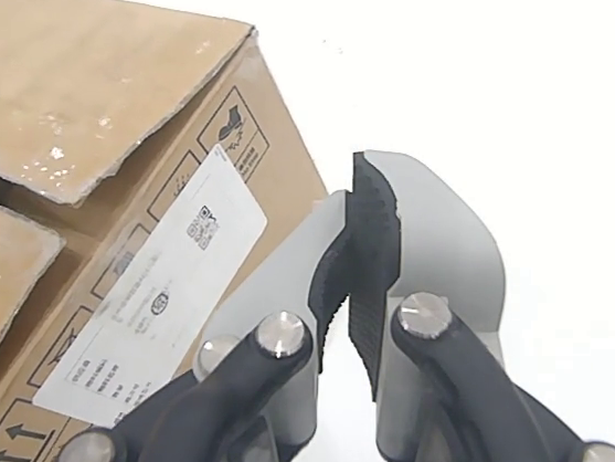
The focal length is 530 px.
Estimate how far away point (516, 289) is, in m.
0.324
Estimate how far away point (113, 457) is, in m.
0.069
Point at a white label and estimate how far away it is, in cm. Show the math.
Pixel: (150, 317)
Opposite edges: (80, 418), (246, 187)
Size in the image = sqrt((246 - 80)^2 + (418 - 187)^2) = 284 px
Real size: about 12.9 cm
Depth = focal length * real size / size in the image = 530 * 12.9 / 284 = 24.1 cm
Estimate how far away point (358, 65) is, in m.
0.442
